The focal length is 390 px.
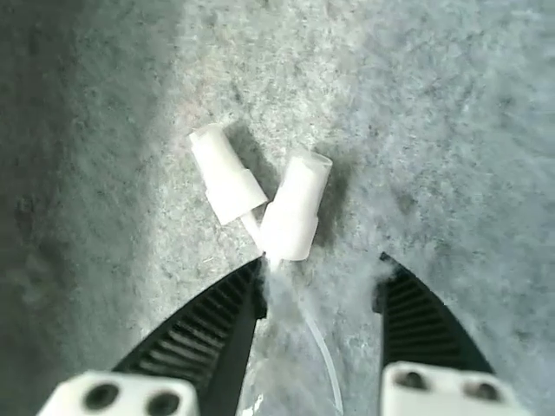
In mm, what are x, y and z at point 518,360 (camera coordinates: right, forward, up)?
(91, 148, -58)

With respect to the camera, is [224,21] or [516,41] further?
[224,21]

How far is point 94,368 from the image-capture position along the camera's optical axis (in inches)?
10.26

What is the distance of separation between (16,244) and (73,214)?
0.221 ft

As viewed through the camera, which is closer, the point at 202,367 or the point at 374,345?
the point at 202,367

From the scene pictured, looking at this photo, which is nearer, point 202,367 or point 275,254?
point 202,367

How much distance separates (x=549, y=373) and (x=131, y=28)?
0.24 meters

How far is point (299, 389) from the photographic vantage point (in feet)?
0.64

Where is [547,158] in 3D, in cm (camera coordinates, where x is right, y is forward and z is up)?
(9.2, 13.3, 1.7)

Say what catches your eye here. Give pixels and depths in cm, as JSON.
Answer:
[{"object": "table", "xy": [450, 104], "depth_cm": 14.3}]

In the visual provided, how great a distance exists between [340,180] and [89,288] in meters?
0.18

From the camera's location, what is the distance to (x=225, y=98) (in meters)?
0.18

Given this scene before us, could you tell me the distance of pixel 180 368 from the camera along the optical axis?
0.275 ft

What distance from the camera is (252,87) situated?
0.18 metres

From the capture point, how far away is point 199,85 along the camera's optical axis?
0.19 metres

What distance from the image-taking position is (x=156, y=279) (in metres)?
0.22

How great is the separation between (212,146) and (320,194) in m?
0.05

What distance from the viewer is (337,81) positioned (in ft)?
0.53
